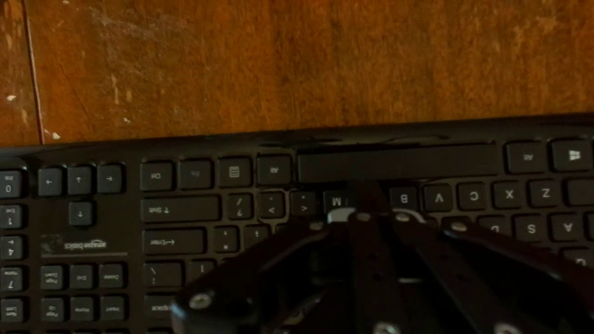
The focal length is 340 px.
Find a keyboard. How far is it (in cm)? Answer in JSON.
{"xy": [83, 232], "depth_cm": 20.8}
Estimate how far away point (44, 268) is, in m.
0.207
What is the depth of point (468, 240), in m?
0.112
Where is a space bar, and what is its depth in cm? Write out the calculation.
Pixel: (398, 163)
Opposite edges: (298, 168), (498, 158)
Apparent size = √((498 − 298)² + (168 − 158)²) = 200 px
Physical size ≈ 11.1 cm
Distance = focal length × physical size ÷ apparent size = 340 × 11.1 ÷ 200 = 18.9 cm
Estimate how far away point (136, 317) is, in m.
0.203
